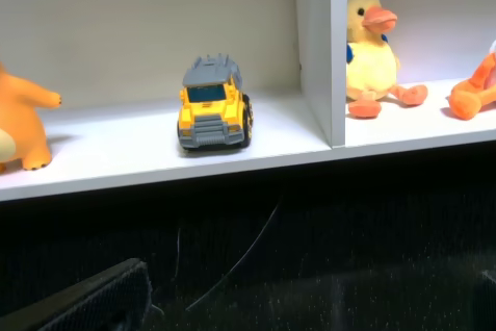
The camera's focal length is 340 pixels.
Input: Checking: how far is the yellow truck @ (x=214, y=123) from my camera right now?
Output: 29.1 cm
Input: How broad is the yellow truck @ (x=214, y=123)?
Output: 6.5 cm
